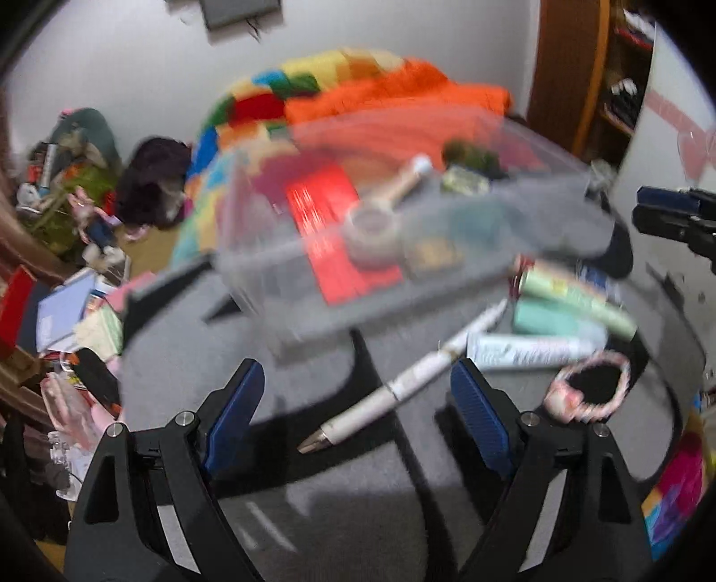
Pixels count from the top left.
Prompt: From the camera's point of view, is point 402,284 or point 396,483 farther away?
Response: point 402,284

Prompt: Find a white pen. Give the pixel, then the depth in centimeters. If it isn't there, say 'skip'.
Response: 403,387, 12.9 cm

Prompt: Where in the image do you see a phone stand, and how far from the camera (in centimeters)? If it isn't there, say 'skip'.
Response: skip

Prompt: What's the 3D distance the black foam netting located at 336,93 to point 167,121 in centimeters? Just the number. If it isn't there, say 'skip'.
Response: skip

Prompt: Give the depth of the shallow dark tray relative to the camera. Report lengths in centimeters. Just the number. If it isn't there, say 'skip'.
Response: skip

